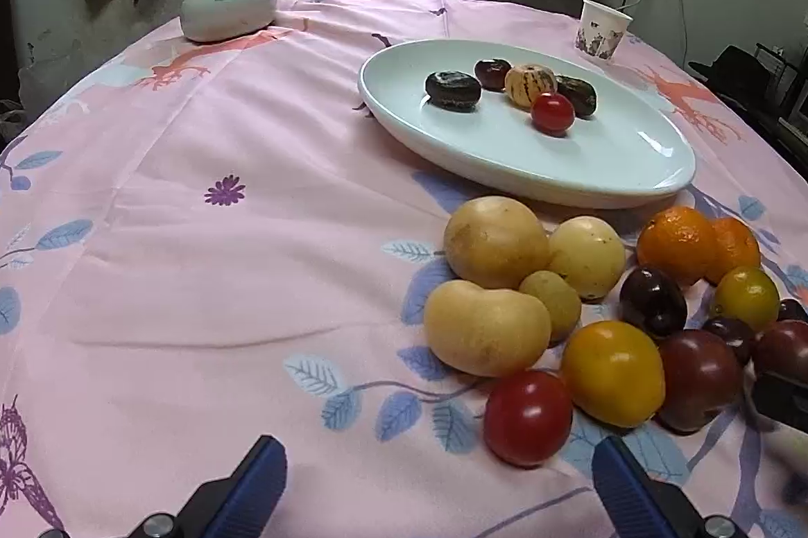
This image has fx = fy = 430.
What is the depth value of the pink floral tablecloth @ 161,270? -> Roughly 17.2 cm
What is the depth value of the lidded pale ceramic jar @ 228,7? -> Roughly 37.7 cm
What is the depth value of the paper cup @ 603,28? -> Roughly 43.4 cm
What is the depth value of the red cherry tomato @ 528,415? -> Roughly 12.8 cm
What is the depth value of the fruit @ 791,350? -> Roughly 13.1 cm
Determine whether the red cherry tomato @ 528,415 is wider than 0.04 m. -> No
